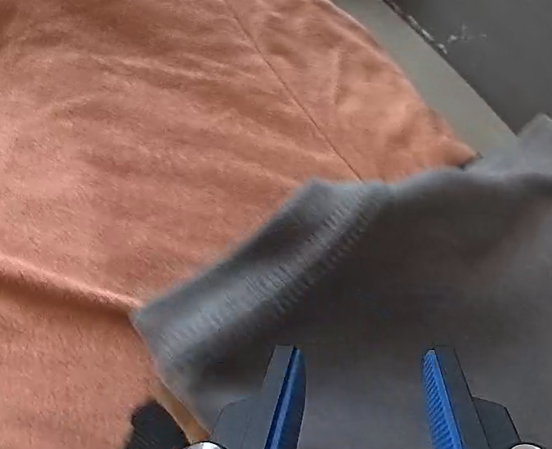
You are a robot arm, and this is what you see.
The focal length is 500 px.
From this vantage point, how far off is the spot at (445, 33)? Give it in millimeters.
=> 1142
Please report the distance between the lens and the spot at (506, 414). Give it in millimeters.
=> 83
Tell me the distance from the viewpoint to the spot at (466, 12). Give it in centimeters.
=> 107.5
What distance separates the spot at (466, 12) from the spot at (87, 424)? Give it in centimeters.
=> 120.5
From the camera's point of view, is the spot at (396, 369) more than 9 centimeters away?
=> Yes
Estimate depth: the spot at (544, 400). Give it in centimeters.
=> 16.1
